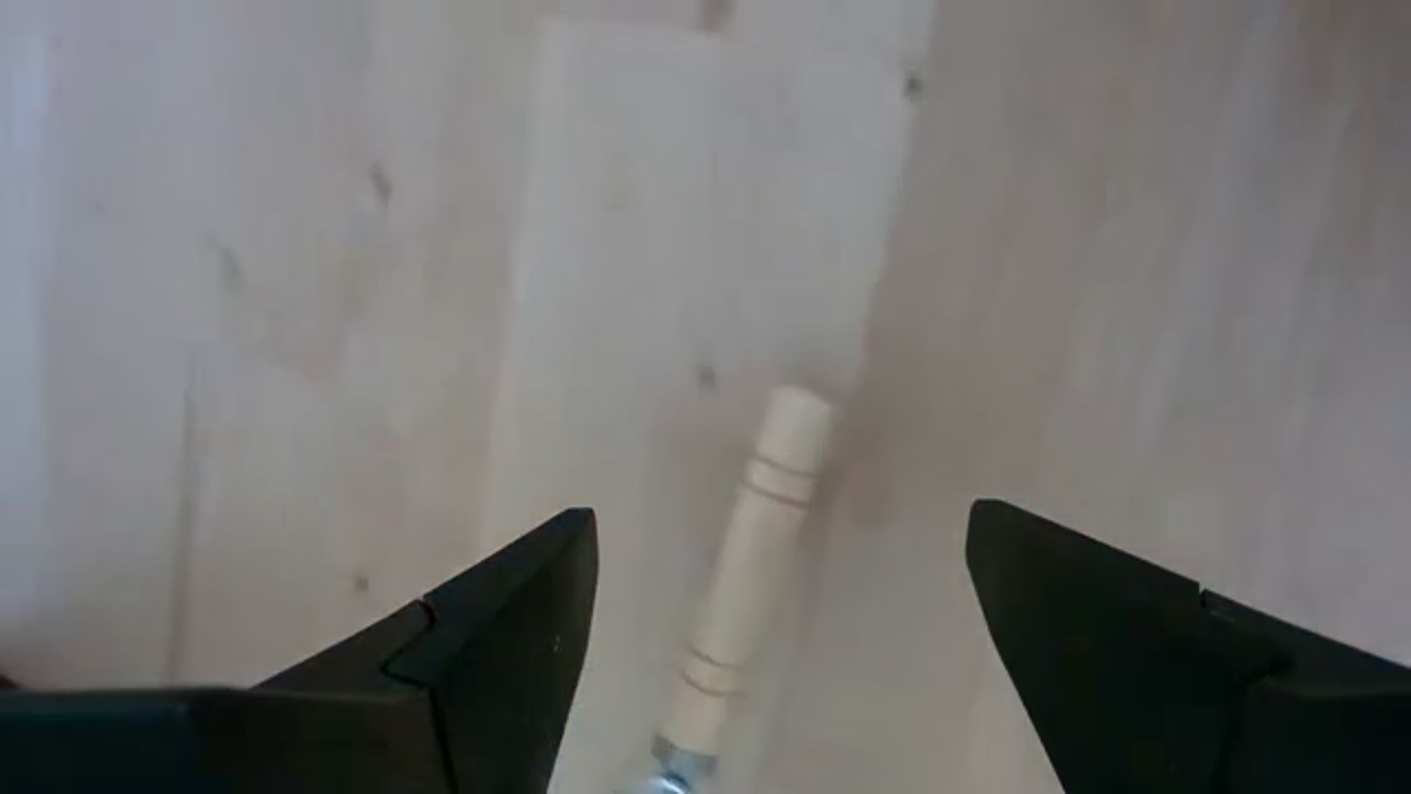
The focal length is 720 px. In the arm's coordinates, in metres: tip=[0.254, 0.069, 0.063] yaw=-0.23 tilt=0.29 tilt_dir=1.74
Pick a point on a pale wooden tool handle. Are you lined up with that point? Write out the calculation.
Pale wooden tool handle: pixel (790, 444)
Spot straight below the gripper: (785, 458)
Error right in the image: about 0.001 m
Error up in the image: about 0.003 m
Image right, in the arm's axes = (cos(yaw), sin(yaw)) = (cos(-0.23), sin(-0.23)) = (0.974, -0.228)
Image up, in the arm's axes = (-sin(yaw), cos(yaw)) = (0.228, 0.974)
Move = error right * image right + error up * image up = 0.001 * (0.974, -0.228) + 0.003 * (0.228, 0.974) = (0.002, 0.003) m
Target = tip + move = (0.254, 0.069) + (0.002, 0.003) = (0.256, 0.072) m
Distance to move = sqrt(0.002^2 + 0.003^2) = 0.004 m
Lined up (within 0.02 m)? 0.004 < 0.02, so yes
